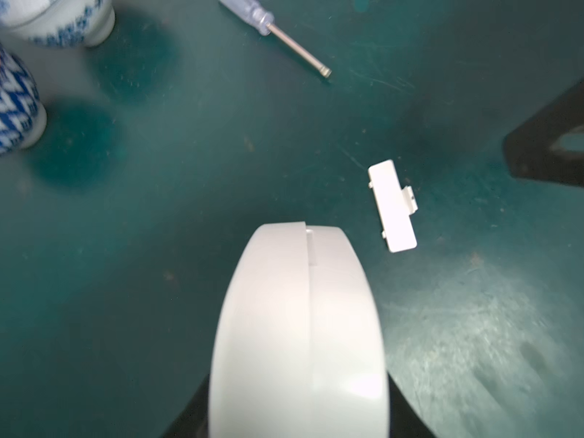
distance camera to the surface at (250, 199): 18.9 cm
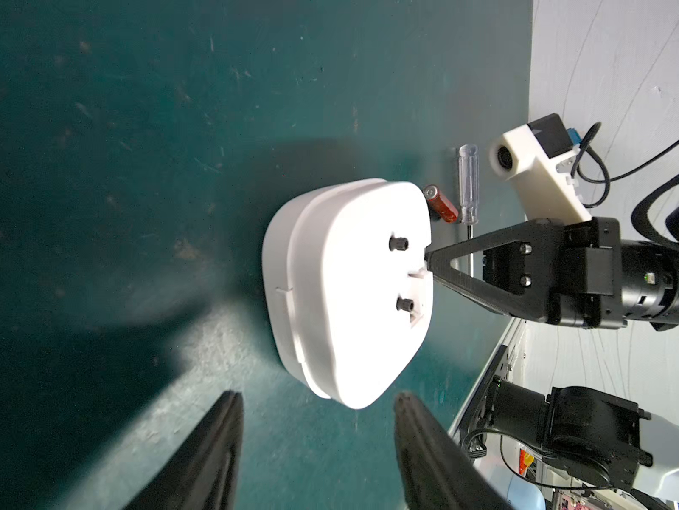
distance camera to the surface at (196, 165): 9.6 cm
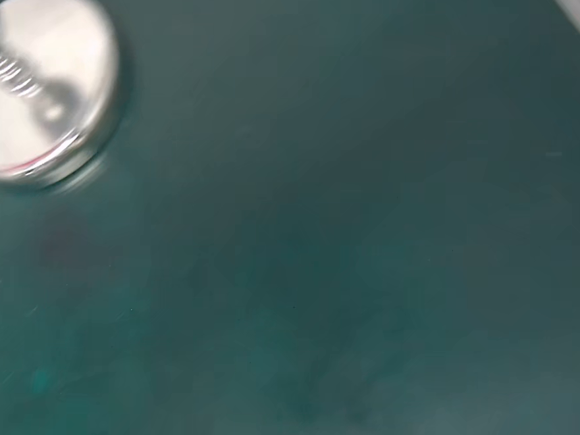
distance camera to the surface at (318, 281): 27.1 cm
